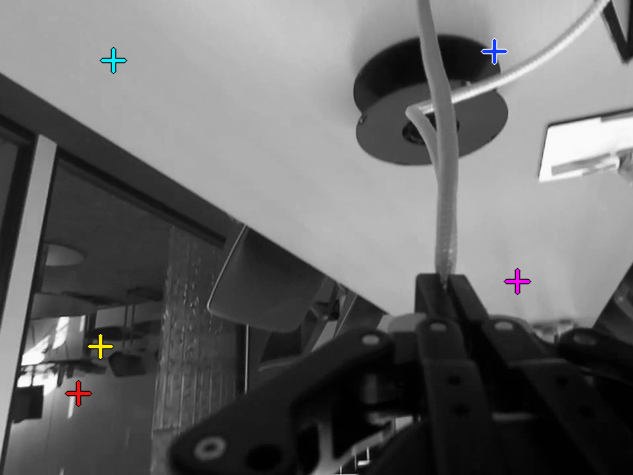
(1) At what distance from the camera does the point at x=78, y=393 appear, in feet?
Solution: Maybe 12.5 ft.
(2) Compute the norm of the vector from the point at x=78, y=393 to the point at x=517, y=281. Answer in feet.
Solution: Straight line: 11.4 ft.
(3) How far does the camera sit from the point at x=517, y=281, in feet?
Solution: I'd estimate 5.3 ft.
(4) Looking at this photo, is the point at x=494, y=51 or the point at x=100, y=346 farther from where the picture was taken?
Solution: The point at x=100, y=346 is further away.
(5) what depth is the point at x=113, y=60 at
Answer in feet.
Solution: Depth: 2.0 ft.
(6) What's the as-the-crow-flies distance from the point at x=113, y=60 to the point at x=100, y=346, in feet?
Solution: 12.7 ft or so.
